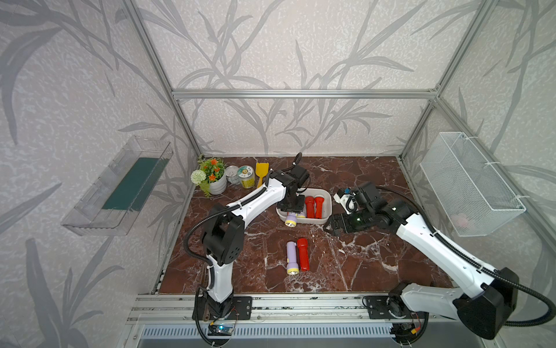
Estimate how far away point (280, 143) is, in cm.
121.2
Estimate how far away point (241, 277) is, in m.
0.824
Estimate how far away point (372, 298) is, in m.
0.766
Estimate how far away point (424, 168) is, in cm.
90.7
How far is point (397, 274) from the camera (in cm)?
83.1
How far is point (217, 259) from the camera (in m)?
0.515
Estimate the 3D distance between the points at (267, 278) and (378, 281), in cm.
42.8
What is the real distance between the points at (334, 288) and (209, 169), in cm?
71.4
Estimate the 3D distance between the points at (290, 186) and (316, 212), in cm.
36.5
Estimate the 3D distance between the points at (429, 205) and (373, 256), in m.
0.441
